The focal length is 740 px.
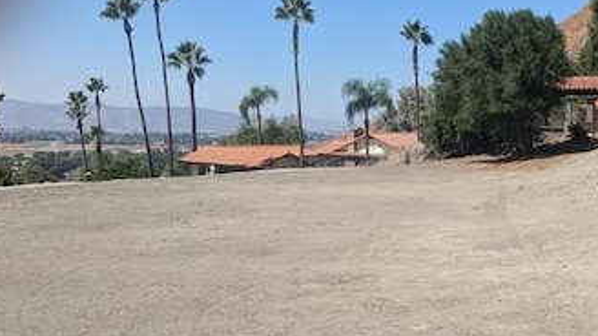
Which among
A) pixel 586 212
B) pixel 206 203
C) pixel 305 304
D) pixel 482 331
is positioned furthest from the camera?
pixel 206 203

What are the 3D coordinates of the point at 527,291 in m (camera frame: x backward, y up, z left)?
(-9.99, -1.72, -3.19)

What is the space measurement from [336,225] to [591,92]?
3963cm

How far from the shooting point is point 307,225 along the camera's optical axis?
64.3 feet

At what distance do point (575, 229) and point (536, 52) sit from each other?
100ft

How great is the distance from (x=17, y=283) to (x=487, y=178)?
2522cm

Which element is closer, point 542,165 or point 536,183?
point 536,183

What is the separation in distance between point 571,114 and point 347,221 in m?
36.7

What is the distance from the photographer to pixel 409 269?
1236 cm

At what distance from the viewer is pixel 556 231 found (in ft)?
50.9

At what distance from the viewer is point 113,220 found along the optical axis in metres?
22.7

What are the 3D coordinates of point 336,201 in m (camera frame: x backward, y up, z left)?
(-25.84, -1.18, -1.32)

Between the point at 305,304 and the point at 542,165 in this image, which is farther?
the point at 542,165

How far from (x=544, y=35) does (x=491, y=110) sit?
5926mm

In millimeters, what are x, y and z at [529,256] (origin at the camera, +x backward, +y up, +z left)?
(-12708, -1563, -4079)

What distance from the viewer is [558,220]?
1733 centimetres

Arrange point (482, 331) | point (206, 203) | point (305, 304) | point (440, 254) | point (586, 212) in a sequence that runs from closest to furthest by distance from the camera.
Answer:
point (482, 331)
point (305, 304)
point (440, 254)
point (586, 212)
point (206, 203)

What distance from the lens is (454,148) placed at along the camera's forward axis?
2072 inches

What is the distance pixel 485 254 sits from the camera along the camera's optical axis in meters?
13.2

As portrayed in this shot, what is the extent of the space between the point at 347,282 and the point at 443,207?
36.9 ft

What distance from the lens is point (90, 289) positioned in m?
12.4

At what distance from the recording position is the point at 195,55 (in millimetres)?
82118

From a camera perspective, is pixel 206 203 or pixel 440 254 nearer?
pixel 440 254
